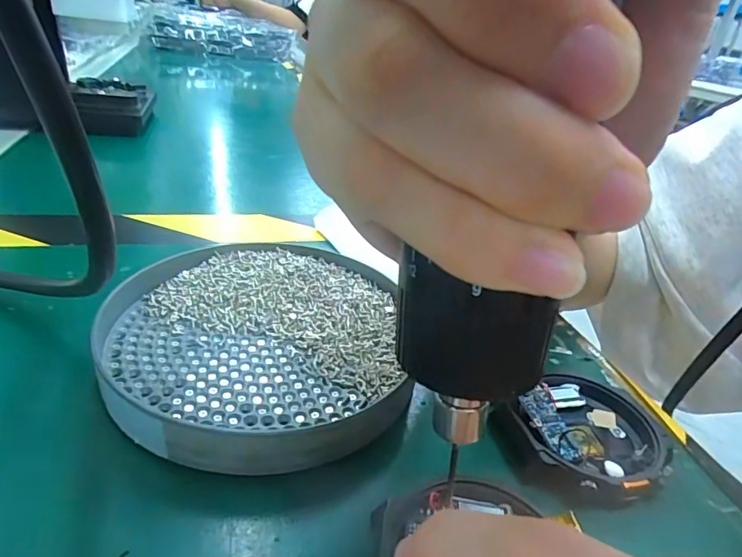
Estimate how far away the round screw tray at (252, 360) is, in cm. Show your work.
Endpoints: (98, 382), (414, 384)
Real size ≈ 11.9 cm
Size in pixels = sqrt((414 - 98)^2 + (384 - 382)^2) = 316 px
Focal length ≈ 480 px
Distance from the camera = focal length * real size / size in pixels = 480 * 11.9 / 316 = 18.1 cm
